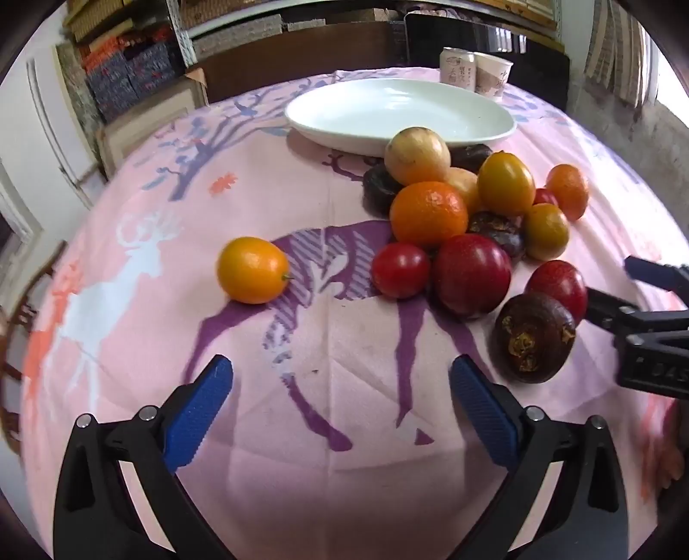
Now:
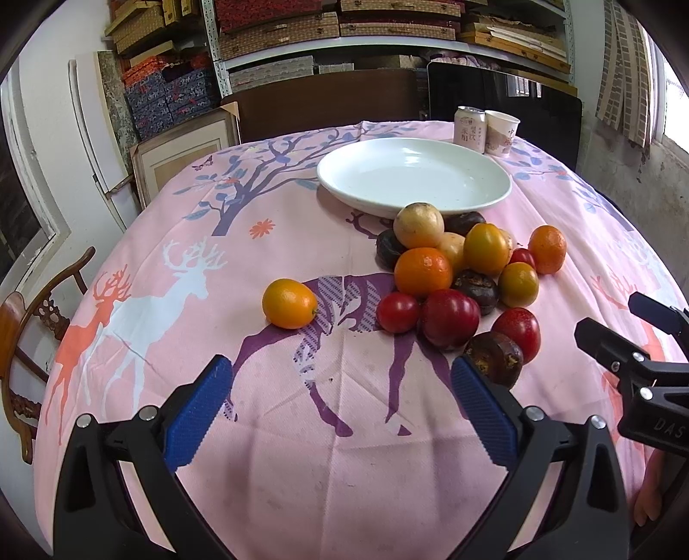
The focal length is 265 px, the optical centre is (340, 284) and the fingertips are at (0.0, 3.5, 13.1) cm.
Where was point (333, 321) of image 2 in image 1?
[312, 287]
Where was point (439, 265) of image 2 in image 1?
[452, 202]
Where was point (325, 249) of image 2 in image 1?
[298, 197]
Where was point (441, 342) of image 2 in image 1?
[464, 307]
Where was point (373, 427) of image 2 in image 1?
[380, 436]
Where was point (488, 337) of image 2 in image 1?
[533, 299]
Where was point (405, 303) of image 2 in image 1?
[409, 256]
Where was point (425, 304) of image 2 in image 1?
[438, 256]
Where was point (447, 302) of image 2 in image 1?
[470, 252]
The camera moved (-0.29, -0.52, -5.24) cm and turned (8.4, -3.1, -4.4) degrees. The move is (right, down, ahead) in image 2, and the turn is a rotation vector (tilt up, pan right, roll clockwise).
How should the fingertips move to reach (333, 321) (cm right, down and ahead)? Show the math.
Same point in image 1: (312, 287)
Lens distortion: small
With the camera's turn undone = (312, 287) rotated by (-8.4, 3.1, 4.4) degrees = (325, 324)
Disparity in x = 325 - 333 = -8 px, too small to triangulate
Depth by eye ≈ 20.0 cm
Right of the camera = (x - centre x) × depth / focal length = (333 - 340) × 20.0 / 265 = -0.5 cm
Down from the camera = (y - centre y) × depth / focal length = (321 - 284) × 20.0 / 265 = 2.8 cm
From the fingertips = (right, down, depth) - fingertips = (-0.5, 2.8, 20.0) - (0.0, 3.5, 13.1) = (-0.5, -0.7, 6.9) cm
Is that point where the fingertips would close? no
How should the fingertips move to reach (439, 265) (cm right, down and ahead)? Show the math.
Same point in image 1: (452, 202)
Lens distortion: too large to triangulate
Depth by eye ≈ 17.5 cm
Right of the camera ≈ 6.9 cm
Down from the camera ≈ -1.3 cm
From the fingertips = (right, down, depth) - fingertips = (6.9, -1.3, 17.5) - (0.0, 3.5, 13.1) = (6.9, -4.8, 4.4) cm
Is that point where the fingertips would close? no
